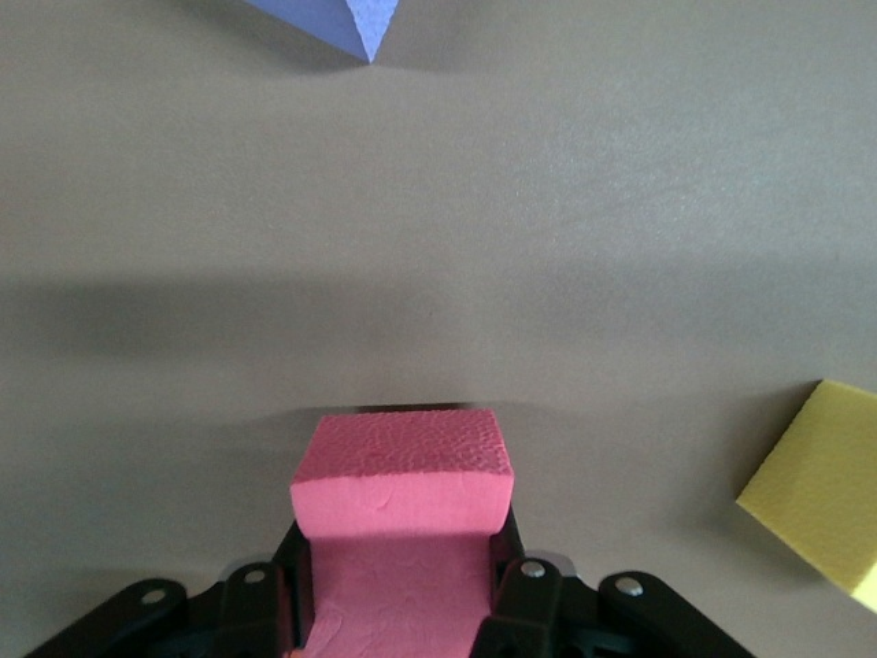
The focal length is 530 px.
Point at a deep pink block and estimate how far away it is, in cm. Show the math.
Location: (403, 494)
Opposite edges: (304, 533), (491, 533)
Apparent size = 491 - 304 = 187 px
Real size ≈ 4.7 cm
Depth = focal length × real size / apparent size = 530 × 4.7 / 187 = 13.3 cm
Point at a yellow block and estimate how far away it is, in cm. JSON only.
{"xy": [811, 492], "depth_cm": 18.7}
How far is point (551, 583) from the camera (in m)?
0.110
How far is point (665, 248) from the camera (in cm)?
19.7
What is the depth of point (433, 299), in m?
0.197
